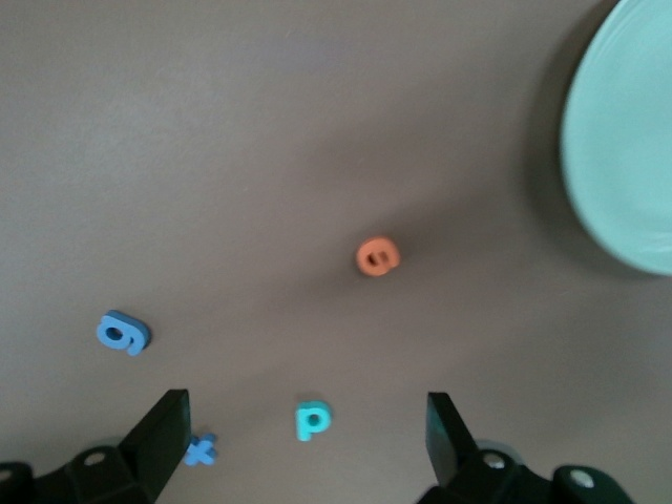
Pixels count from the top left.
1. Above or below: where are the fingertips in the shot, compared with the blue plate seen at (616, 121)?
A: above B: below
B
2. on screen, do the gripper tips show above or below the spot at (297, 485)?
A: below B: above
B
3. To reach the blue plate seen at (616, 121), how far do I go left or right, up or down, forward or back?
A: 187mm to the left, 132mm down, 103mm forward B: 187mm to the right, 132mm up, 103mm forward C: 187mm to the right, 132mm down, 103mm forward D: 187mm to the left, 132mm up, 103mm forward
B
